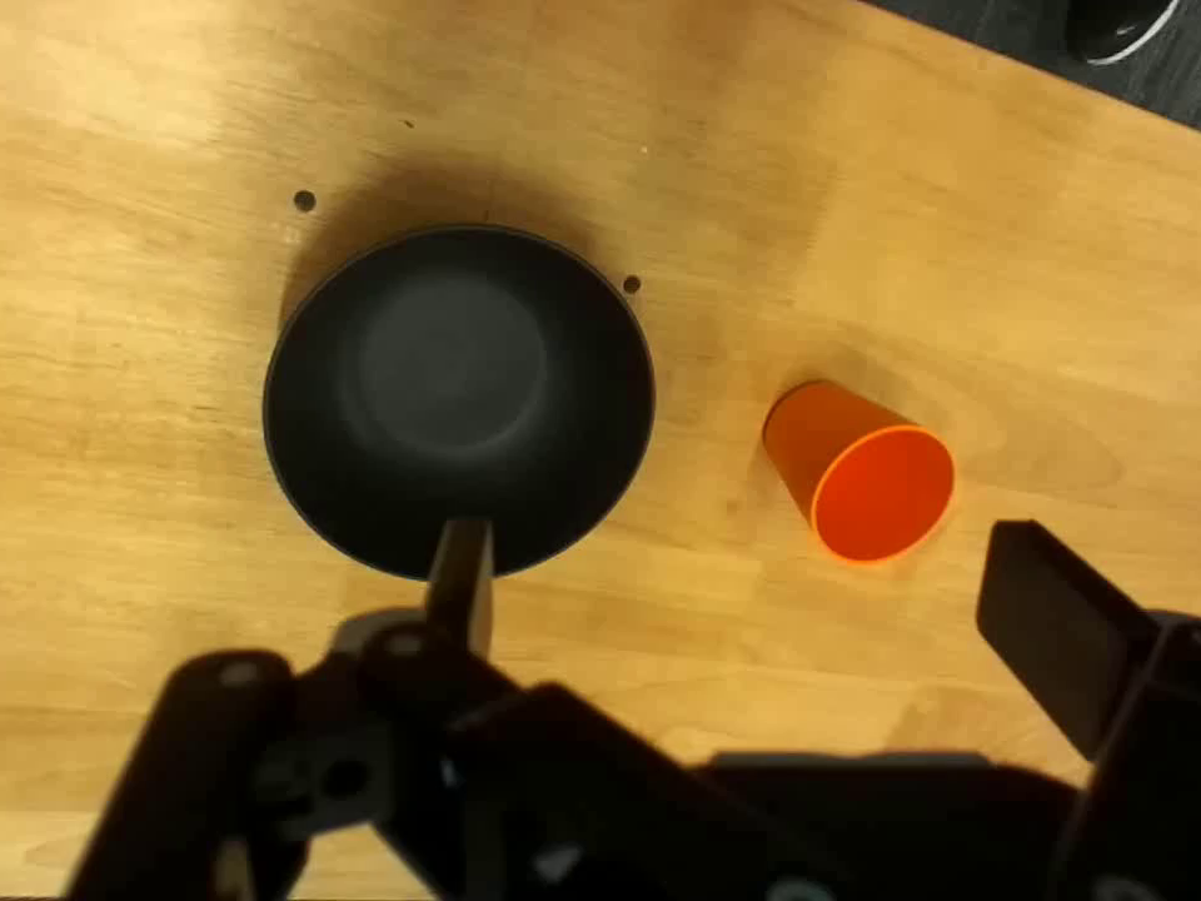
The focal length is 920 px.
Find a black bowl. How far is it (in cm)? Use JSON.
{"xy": [454, 377], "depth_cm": 46.5}
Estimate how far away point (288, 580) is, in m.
0.50
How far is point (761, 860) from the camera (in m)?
0.07
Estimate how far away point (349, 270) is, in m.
0.40
